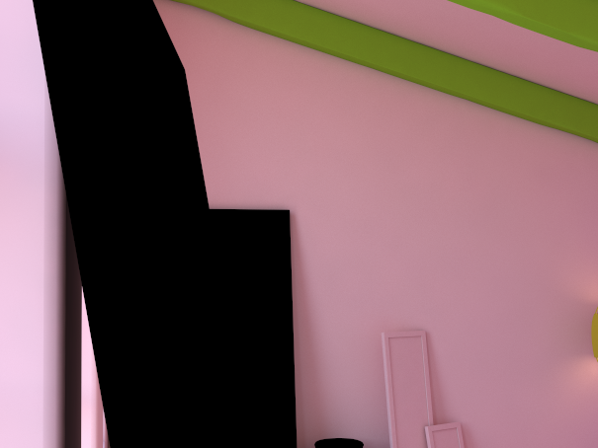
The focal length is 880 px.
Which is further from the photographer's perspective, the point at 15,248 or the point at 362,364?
the point at 362,364

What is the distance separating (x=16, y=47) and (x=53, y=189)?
179 millimetres

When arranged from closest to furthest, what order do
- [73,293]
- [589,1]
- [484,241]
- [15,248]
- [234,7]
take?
[15,248] < [73,293] < [589,1] < [234,7] < [484,241]

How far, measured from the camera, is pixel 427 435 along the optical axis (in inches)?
260

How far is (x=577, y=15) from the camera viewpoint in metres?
5.18

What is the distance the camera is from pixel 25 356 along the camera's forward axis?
1.08m

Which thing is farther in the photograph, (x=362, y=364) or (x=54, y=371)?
(x=362, y=364)

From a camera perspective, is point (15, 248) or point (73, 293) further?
point (73, 293)

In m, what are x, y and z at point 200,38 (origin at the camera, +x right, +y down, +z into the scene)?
(-0.73, -1.38, 6.61)

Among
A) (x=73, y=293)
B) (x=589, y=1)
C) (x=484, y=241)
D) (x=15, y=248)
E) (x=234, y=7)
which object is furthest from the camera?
(x=484, y=241)

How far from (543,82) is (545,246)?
1313 millimetres

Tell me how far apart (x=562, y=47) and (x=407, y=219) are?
172cm

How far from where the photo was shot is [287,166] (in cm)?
669

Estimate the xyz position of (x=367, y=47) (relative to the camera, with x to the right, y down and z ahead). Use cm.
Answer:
(52, -134, 673)

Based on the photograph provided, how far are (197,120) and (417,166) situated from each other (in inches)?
68.9

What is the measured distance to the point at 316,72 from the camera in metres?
6.77

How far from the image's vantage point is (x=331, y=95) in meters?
6.79

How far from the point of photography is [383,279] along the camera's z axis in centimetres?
680

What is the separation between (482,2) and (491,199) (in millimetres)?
2269

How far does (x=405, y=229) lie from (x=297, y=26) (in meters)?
1.76

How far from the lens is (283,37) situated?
21.9 feet

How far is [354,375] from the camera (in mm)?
6713

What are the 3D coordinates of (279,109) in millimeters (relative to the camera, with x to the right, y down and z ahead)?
(-148, -872, 6704)
